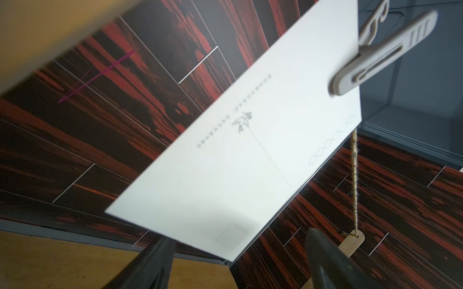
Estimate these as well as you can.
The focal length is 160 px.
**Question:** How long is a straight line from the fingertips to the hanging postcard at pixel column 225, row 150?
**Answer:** I estimate 4.9 cm.

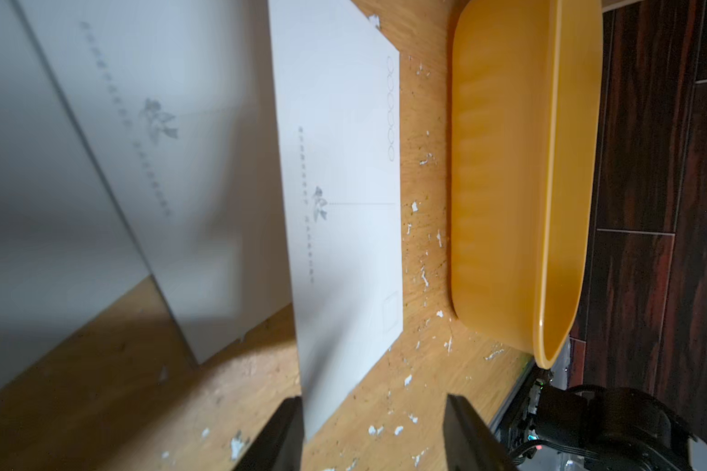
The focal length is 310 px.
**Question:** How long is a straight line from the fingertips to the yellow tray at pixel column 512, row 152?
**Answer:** I estimate 14.6 cm.

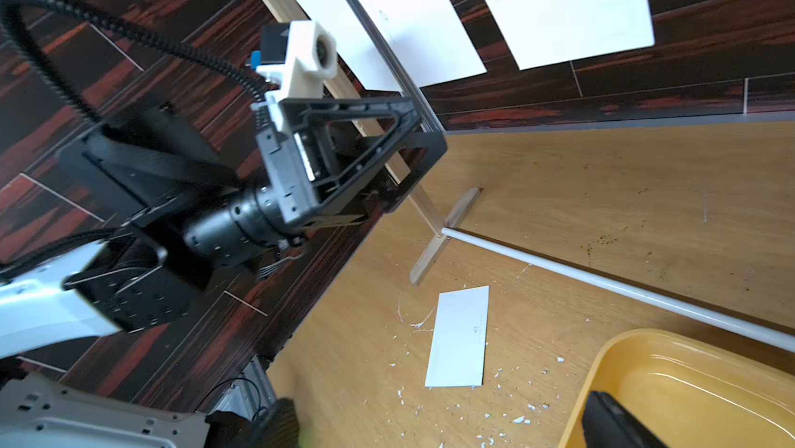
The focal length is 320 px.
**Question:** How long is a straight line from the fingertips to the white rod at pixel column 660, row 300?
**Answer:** I estimate 36.3 cm.

